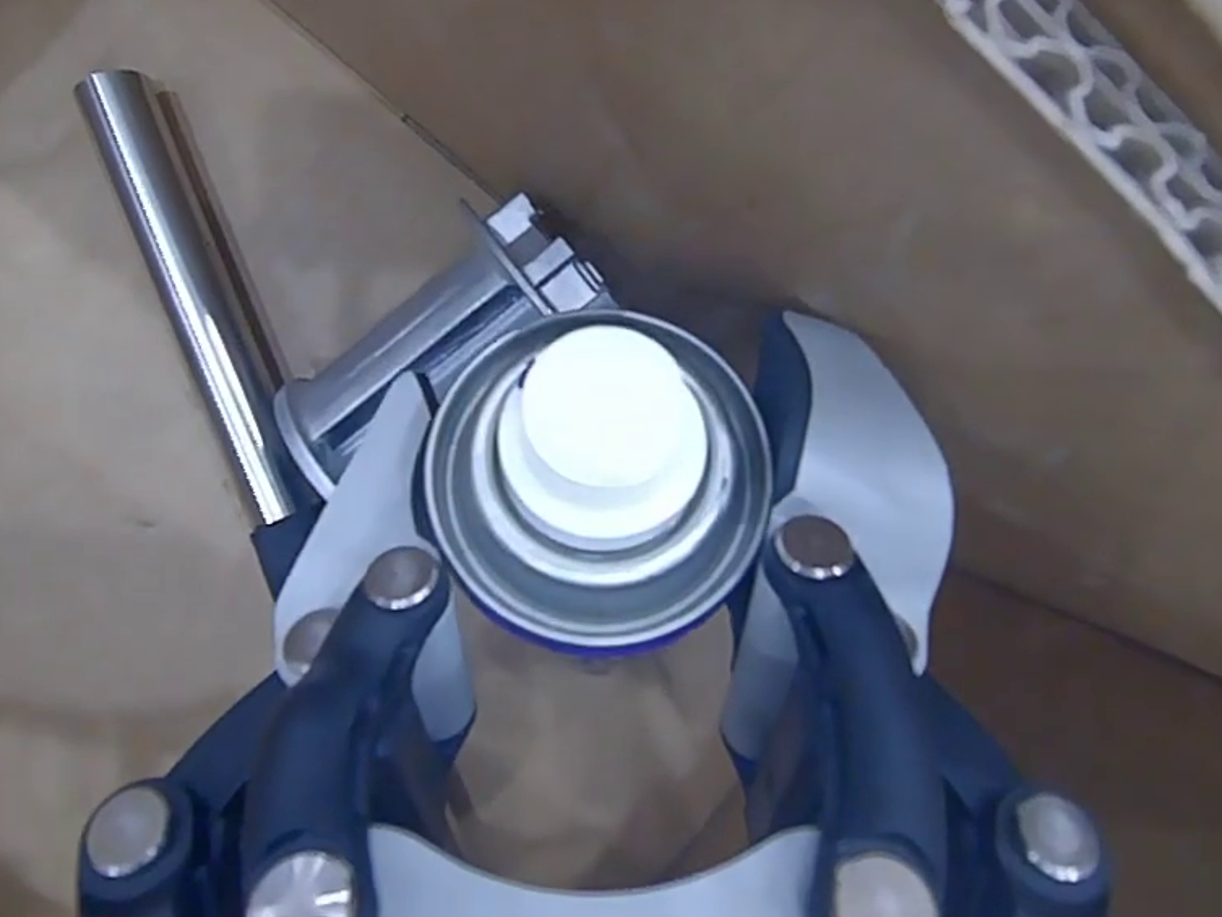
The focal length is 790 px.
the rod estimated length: 0.100 metres
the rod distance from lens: 0.163 metres
